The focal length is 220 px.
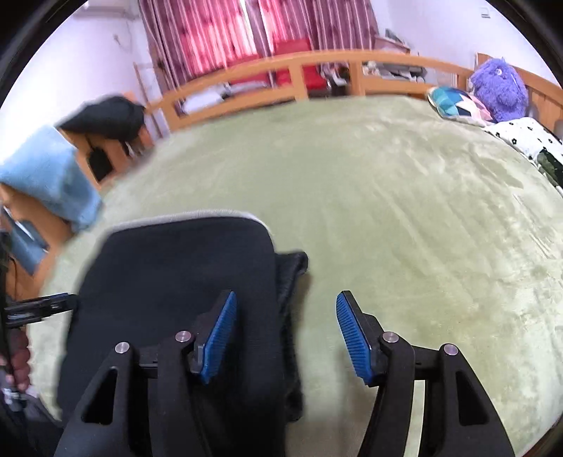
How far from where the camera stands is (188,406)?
0.142 ft

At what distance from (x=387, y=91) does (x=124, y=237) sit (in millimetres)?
1155

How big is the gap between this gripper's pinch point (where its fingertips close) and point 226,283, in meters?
0.065

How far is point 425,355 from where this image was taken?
0.065m

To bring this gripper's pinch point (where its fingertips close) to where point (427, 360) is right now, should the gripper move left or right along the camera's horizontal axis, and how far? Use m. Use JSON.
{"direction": "right", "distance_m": 0.055}

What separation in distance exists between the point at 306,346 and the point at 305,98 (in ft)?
3.283

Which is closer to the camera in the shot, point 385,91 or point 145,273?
point 145,273

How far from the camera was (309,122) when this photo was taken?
651mm

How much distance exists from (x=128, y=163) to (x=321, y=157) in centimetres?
98.1

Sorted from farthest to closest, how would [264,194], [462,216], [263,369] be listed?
[264,194] > [462,216] > [263,369]

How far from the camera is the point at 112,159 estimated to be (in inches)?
28.95

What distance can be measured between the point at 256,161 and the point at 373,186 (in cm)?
28.8

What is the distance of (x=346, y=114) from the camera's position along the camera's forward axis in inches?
26.00

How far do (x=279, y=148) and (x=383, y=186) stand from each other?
30.2 centimetres

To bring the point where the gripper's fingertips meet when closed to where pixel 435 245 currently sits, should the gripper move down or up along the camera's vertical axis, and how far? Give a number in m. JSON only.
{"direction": "up", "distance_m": 0.029}

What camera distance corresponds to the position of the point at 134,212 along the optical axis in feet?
1.584

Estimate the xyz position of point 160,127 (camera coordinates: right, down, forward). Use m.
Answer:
(-1.325, -1.190, 1.802)

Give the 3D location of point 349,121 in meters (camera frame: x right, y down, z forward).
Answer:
(0.205, -0.382, 0.607)

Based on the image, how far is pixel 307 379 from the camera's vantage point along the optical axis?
0.541ft

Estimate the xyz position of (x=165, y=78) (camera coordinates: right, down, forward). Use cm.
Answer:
(-135.2, -182.4, 166.2)

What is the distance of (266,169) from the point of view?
0.461 metres

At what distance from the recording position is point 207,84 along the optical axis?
777mm

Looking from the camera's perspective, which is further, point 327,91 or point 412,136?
point 327,91

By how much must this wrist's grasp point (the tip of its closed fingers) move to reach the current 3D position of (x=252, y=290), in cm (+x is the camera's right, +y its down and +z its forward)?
(-2.7, 0.3, 3.4)

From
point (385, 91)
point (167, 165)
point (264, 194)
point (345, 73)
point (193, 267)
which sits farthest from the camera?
point (345, 73)

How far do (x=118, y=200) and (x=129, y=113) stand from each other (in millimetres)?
377
